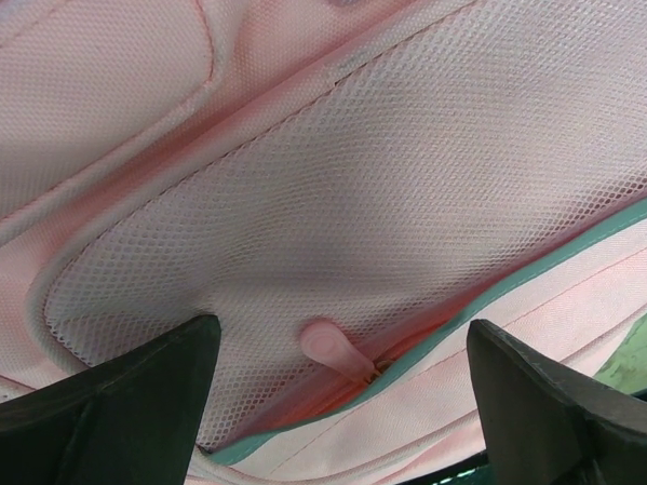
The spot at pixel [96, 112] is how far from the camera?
9.7 cm.
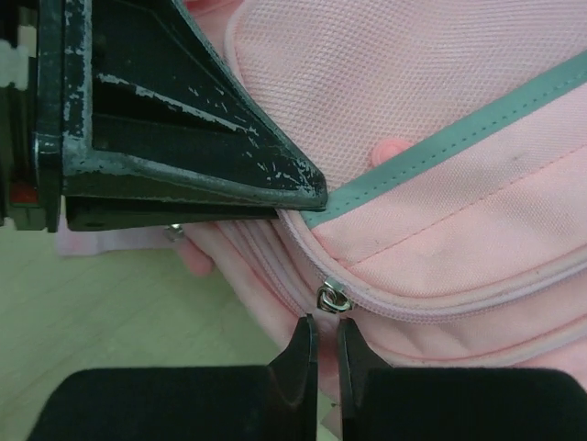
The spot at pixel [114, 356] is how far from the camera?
24.6 cm.
